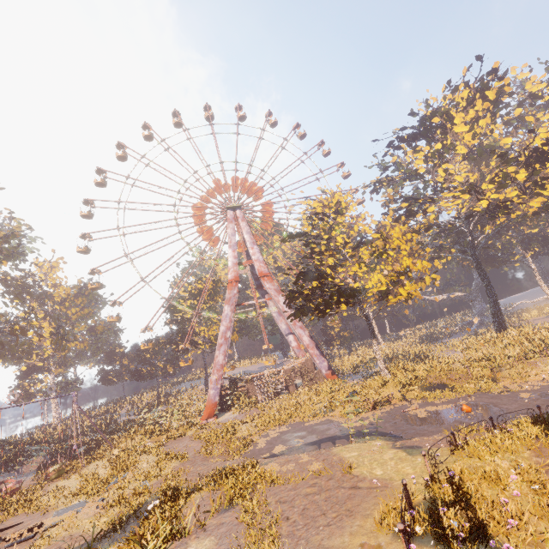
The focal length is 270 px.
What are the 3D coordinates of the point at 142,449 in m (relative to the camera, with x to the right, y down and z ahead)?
(-10.12, 13.48, 21.09)

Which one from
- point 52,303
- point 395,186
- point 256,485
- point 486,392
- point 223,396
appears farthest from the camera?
point 52,303

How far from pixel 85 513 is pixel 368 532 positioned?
1356cm

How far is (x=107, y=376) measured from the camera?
56375 millimetres

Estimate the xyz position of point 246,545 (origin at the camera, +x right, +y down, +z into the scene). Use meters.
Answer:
(-0.80, 7.83, 7.91)

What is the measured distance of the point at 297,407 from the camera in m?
25.8

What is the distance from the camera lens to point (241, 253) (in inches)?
2847

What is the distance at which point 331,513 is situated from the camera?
8.95m

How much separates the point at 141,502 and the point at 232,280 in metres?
25.2

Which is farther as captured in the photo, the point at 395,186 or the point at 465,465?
the point at 395,186

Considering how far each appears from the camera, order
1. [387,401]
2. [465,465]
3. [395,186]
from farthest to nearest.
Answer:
[395,186]
[387,401]
[465,465]

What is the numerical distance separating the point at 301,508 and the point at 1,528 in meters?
16.8

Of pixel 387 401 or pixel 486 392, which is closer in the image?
pixel 486 392

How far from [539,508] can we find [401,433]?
8924mm

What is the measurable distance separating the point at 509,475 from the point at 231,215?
3774 centimetres

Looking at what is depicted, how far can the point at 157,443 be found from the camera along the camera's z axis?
23031 millimetres

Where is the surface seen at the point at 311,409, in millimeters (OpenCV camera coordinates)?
(3284, 11889, 24156)

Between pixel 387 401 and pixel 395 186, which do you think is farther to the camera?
pixel 395 186

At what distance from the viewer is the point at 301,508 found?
9531 mm

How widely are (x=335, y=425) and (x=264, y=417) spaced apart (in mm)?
8508

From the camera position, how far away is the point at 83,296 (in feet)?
188

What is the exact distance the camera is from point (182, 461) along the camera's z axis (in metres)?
16.9

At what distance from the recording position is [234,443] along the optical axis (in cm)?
1938
